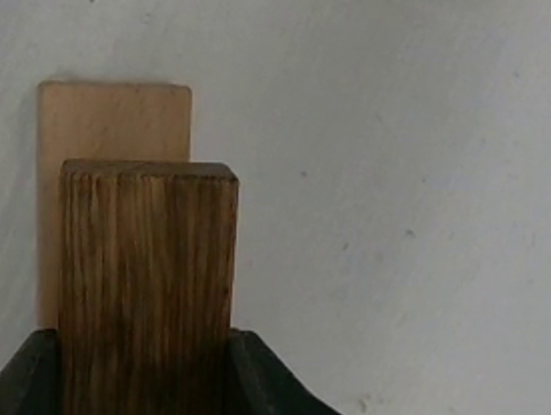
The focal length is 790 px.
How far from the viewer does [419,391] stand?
203mm

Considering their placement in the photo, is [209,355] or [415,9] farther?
[415,9]

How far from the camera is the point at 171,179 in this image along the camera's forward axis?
13.2 centimetres

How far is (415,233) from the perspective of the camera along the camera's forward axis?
19.5 centimetres

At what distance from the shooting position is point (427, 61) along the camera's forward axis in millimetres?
189

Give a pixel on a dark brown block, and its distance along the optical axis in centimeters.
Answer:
[145,313], 13.4 centimeters

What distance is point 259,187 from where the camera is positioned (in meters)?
0.18

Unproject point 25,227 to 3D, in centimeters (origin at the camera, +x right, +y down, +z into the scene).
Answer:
(-5.3, 0.4, 16.1)

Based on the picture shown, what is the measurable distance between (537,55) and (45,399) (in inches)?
5.65

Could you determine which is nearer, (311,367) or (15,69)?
(15,69)

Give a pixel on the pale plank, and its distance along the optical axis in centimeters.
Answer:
[115,121], 15.3 centimeters

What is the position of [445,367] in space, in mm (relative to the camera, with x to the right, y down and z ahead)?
(42, 40, 204)

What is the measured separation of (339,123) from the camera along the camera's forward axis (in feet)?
0.60

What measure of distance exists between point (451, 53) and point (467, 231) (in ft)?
0.14

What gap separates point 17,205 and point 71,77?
2.9 centimetres

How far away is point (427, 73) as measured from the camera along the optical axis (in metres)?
0.19

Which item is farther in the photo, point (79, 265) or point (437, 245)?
point (437, 245)

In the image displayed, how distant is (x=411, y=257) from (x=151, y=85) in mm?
79

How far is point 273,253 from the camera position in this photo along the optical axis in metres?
0.18
